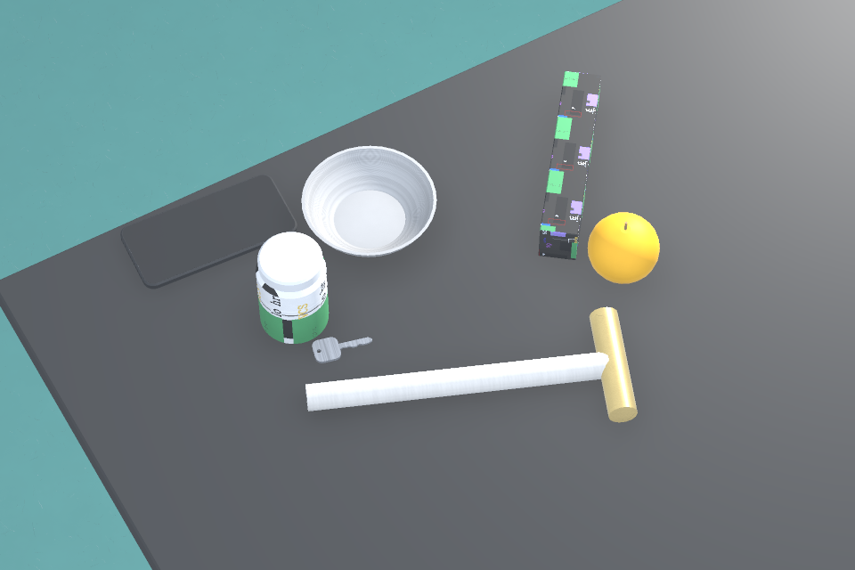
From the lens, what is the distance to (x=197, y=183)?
3722 mm

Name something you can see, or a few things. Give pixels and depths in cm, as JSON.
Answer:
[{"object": "box", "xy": [569, 166], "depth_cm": 258.5}, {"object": "key", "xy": [334, 348], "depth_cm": 251.6}]

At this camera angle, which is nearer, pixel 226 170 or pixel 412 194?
pixel 412 194

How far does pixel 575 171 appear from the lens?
258.2 cm

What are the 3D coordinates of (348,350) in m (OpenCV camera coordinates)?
(-0.074, 0.061, 2.519)

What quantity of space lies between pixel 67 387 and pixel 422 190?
0.390 meters

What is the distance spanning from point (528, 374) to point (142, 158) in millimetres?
1384

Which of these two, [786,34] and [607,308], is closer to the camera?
[607,308]

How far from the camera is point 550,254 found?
101.29 inches

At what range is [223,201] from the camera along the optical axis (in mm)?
2605

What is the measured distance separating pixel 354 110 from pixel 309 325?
4.347ft

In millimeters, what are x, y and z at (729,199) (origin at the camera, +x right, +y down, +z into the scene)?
(293, -83, 2615)

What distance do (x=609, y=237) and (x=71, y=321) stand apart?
1.679ft

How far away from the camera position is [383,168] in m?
2.614

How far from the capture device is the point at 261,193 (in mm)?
2610

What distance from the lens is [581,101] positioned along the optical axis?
2.629 meters

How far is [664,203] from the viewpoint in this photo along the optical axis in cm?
261.3
